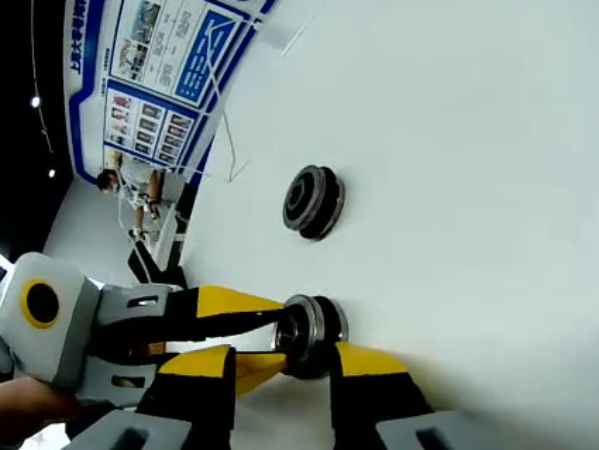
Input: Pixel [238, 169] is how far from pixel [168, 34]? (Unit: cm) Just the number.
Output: 227.1
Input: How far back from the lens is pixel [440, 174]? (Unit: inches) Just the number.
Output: 4.5
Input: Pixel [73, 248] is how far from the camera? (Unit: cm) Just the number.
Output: 341.5
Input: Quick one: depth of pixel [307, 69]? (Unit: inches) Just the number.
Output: 12.3
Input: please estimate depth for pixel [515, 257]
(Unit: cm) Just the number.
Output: 7.5
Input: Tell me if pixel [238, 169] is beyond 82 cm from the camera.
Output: No.
